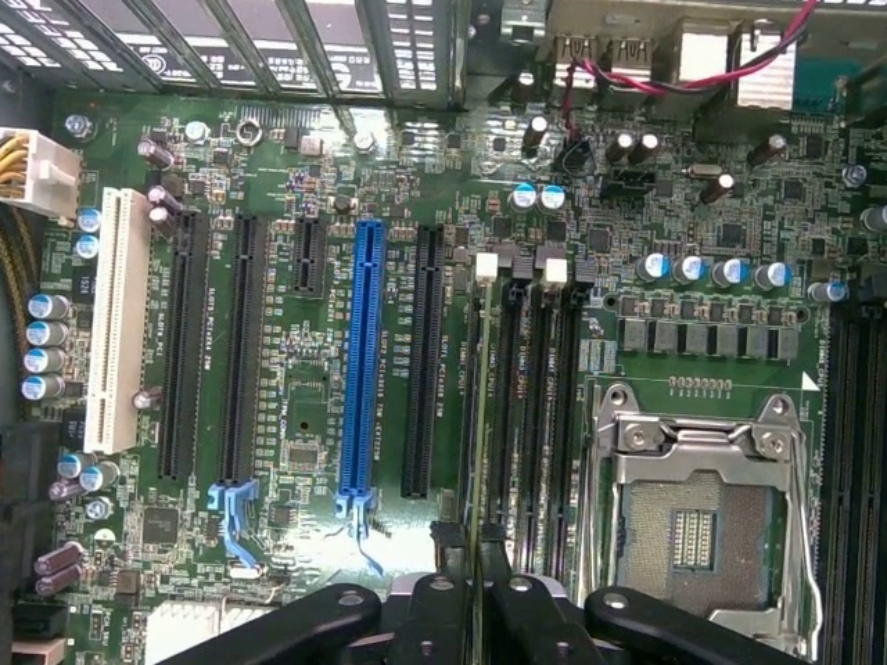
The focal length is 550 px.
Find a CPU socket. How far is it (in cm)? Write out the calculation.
Location: (693, 520)
Edge pixels: (582, 511), (805, 525)
Size in pixels = sqrt((805 - 582)**2 + (525 - 511)**2) = 223 px
Physical size ~ 7.6 cm
Depth = focal length * physical size / size in pixels = 550 * 7.6 / 223 = 18.7 cm
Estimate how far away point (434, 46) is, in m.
0.151
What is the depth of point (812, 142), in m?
0.188
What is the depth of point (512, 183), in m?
0.188
